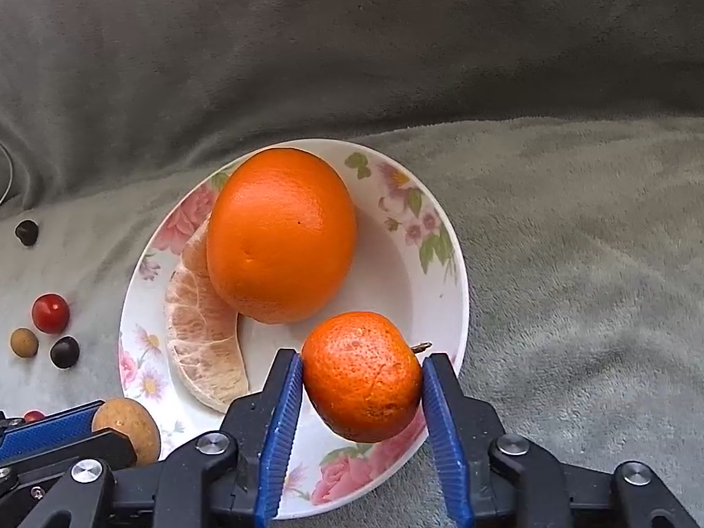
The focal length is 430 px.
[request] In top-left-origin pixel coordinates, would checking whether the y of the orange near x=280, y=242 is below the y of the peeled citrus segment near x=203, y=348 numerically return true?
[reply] yes
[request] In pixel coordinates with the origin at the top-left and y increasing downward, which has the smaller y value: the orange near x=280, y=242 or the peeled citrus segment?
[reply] the orange
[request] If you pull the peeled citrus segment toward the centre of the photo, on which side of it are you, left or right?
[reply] right
